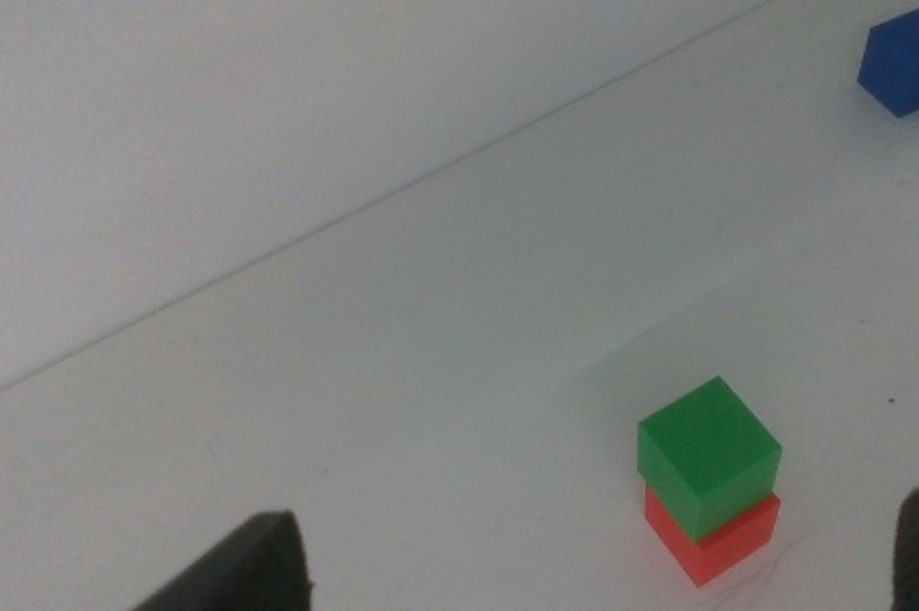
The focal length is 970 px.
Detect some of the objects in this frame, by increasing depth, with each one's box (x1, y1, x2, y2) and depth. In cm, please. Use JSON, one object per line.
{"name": "green cube", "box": [637, 376, 782, 540], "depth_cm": 44.8}
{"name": "red cube", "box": [645, 485, 780, 588], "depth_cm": 49.5}

